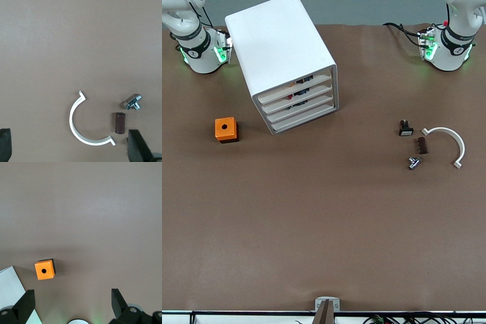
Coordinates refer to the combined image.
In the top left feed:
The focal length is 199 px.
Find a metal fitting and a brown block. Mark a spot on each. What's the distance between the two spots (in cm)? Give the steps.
Metal fitting: pixel (133, 103), depth ≈ 61.0 cm
Brown block: pixel (121, 123), depth ≈ 61.2 cm
Offset across the image ≈ 7.4 cm
Depth offset = 61.2 - 61.0 = 0.2 cm
Straight-line distance = √(offset across the image² + depth offset²) = √(7.4² + 0.2²) = 7.4 cm
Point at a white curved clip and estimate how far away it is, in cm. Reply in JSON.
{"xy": [72, 120], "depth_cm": 62.8}
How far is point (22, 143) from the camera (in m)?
0.63
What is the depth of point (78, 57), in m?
0.61
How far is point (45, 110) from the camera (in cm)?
62.5
